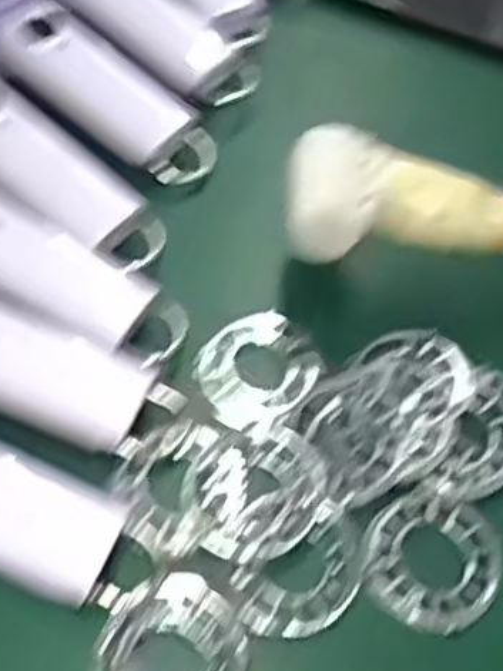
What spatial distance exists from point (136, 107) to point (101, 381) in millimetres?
173

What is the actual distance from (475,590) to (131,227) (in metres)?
0.241

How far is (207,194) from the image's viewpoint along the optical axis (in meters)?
0.523

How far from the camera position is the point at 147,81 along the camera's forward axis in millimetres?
518

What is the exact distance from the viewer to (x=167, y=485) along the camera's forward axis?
408 mm

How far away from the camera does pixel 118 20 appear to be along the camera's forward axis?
21.11 inches

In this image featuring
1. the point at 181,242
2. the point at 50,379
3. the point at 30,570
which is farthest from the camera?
the point at 181,242

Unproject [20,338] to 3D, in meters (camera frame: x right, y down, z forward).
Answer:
(-0.105, 0.001, 0.416)

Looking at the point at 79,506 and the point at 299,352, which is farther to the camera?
the point at 299,352

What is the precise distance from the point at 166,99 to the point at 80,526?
0.824ft

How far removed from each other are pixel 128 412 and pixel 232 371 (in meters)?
0.055

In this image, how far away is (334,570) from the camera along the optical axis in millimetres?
394

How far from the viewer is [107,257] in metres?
0.453

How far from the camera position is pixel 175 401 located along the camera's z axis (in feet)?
1.399

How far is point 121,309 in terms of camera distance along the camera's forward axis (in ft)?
1.424

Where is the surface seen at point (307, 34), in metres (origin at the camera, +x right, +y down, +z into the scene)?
(0.036, -0.194, 0.578)

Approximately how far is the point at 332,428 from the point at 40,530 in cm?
13.8

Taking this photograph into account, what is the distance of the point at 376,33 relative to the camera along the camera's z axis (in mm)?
586

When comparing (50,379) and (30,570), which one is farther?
(50,379)

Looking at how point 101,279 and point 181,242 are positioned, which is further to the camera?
point 181,242

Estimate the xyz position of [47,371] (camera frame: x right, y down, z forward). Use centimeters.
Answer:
(-9.3, 1.6, 41.5)

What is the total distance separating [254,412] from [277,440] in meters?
0.021

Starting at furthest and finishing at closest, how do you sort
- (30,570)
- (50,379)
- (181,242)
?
(181,242), (50,379), (30,570)
